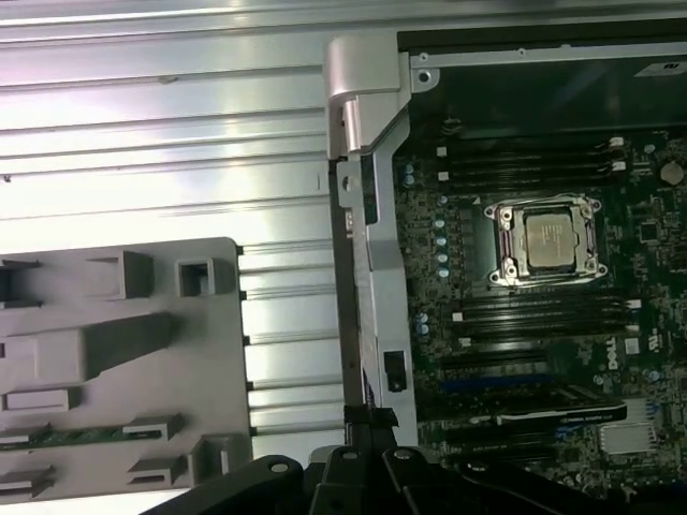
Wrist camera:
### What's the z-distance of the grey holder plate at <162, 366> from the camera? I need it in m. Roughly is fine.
0.36 m

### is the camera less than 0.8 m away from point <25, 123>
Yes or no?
Yes

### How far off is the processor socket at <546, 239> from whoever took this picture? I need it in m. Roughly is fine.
0.35 m

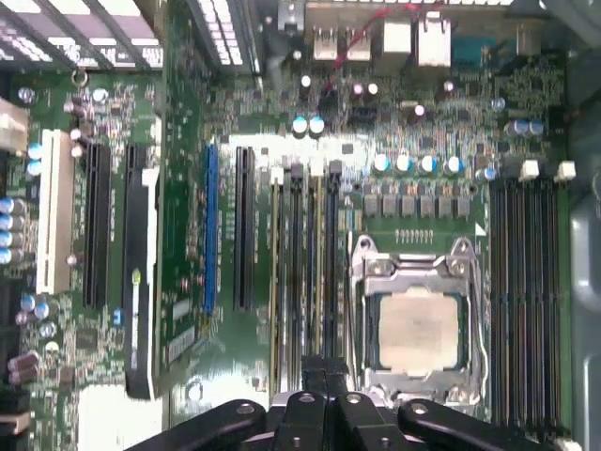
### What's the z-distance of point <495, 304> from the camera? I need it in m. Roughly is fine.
0.21 m

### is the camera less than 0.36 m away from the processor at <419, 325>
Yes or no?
Yes

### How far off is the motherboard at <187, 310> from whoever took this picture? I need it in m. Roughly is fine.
0.17 m

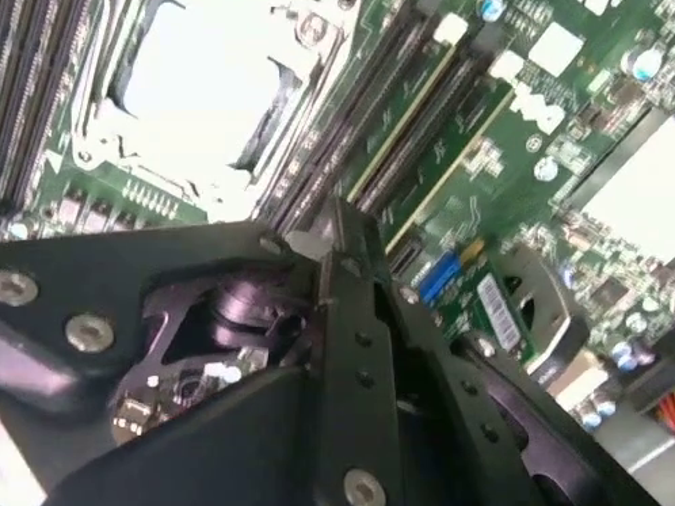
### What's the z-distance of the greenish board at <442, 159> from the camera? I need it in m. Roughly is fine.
0.18 m

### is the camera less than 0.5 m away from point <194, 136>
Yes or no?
Yes

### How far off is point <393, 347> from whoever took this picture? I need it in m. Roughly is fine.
0.12 m

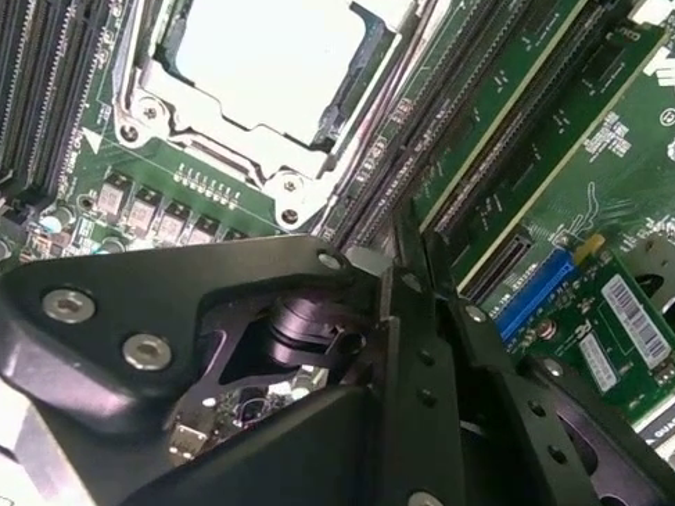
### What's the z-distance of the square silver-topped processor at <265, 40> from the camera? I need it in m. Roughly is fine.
0.15 m

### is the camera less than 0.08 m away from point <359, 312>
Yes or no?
No

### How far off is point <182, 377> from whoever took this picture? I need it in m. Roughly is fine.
0.07 m

